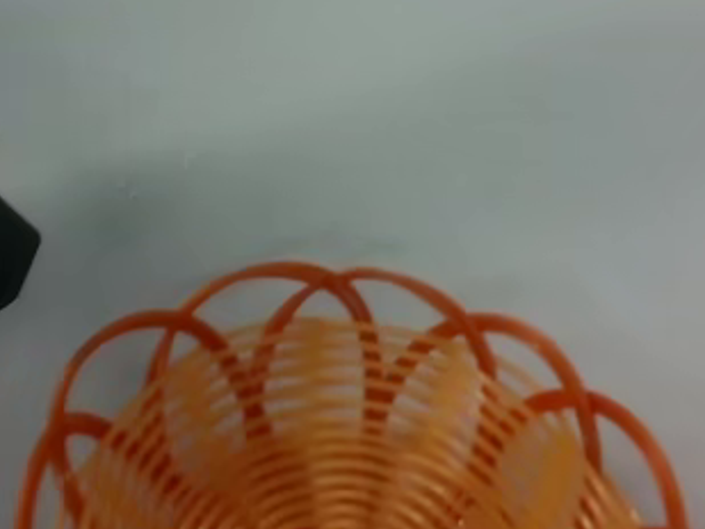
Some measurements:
### Is the camera closer to the basket seen at x=279, y=482 than to point x=165, y=76?
yes

### Point x=671, y=377 is how far from point x=541, y=422? Measure in millimeters. Tell me briefly.
They're about 49 mm apart.

### how far between point x=165, y=76 and the basket seen at x=279, y=482
Measure in millimeters. Tell me briefly.
It's about 140 mm.

### Out of point x=541, y=422 and point x=487, y=144, which one is the farther away? Tell me briefly.
Point x=487, y=144, I'd say.

